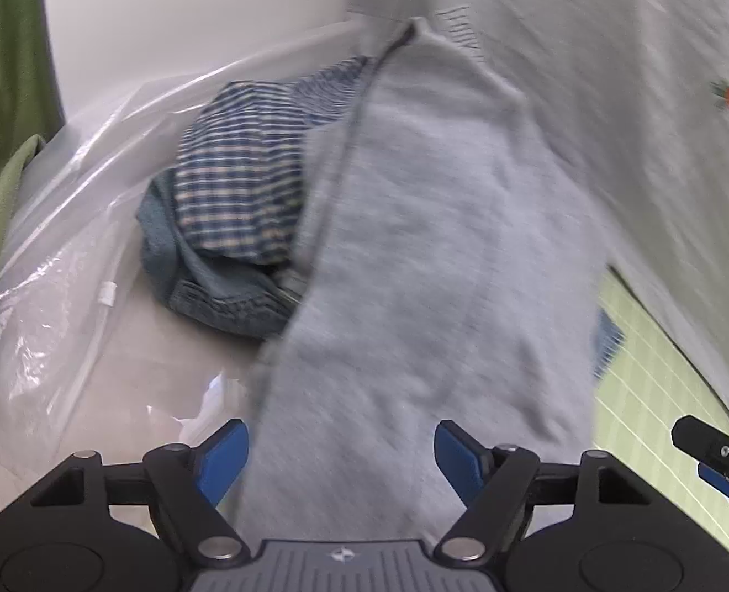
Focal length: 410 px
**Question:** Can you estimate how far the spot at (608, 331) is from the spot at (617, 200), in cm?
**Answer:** They're about 16.3 cm apart.

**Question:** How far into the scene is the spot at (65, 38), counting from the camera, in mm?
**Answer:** Maybe 190 mm.

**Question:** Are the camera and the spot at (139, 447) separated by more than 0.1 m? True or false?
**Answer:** true

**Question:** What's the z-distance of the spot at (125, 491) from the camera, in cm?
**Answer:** Somewhere near 7.5 cm.

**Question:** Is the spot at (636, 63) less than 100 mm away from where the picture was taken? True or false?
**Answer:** false

